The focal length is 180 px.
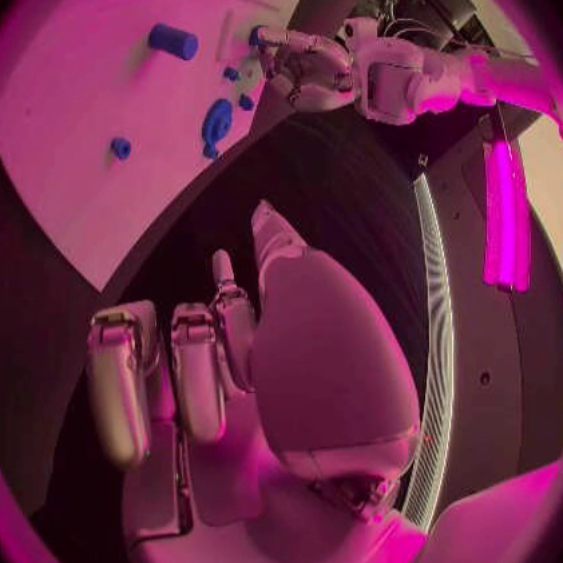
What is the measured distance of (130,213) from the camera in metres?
0.159

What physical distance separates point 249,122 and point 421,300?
155.1cm

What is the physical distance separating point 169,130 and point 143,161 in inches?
1.58

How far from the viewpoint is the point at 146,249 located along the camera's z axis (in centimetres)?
24.4

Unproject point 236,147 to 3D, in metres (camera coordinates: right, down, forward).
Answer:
(-0.103, -0.248, 0.364)

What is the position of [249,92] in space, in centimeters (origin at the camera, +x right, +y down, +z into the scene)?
(-5.4, -27.1, 25.2)

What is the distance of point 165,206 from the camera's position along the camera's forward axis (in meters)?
0.230

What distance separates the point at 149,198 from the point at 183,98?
0.107 metres

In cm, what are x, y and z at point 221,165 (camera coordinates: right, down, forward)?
(-13.1, -20.6, 35.2)

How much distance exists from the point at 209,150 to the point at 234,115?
79 millimetres

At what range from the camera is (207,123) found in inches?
7.87

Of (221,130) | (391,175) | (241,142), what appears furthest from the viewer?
(391,175)

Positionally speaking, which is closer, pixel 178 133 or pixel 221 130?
pixel 178 133

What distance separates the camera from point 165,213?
0.249 m

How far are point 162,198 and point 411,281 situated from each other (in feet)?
5.087

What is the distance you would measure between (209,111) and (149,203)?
0.129 m

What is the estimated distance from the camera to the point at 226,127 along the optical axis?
231mm

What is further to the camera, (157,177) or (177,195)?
(177,195)

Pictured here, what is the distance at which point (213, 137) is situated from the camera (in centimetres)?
22.4

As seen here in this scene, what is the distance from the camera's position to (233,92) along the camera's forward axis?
0.698ft

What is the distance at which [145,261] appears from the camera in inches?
9.98

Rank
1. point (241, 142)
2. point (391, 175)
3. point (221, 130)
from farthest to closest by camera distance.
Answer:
point (391, 175)
point (241, 142)
point (221, 130)
